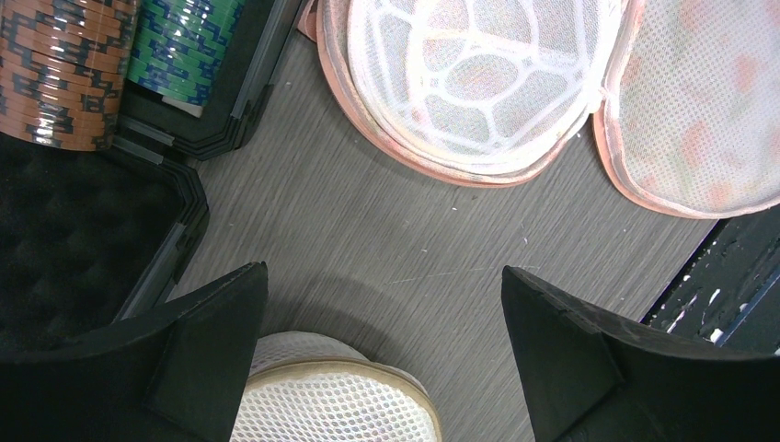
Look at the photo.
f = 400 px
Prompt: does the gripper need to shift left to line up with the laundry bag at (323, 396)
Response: Yep.

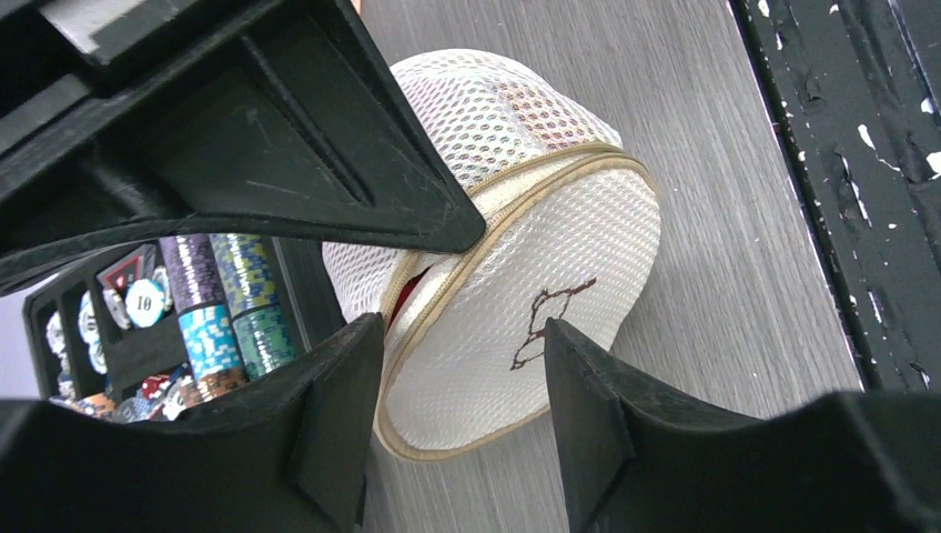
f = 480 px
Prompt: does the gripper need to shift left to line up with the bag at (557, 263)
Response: Nope.

